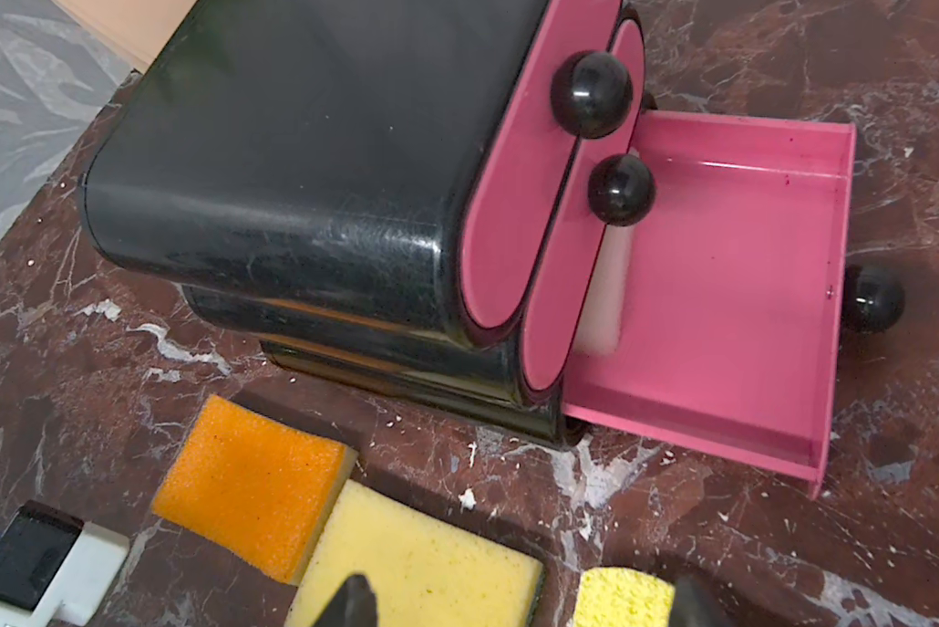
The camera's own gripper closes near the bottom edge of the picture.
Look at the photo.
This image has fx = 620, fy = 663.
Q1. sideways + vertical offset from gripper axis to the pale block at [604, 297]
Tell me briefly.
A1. Move the gripper 44 millimeters right and 72 millimeters down.

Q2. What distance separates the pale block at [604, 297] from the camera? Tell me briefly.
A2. Around 314 millimeters.

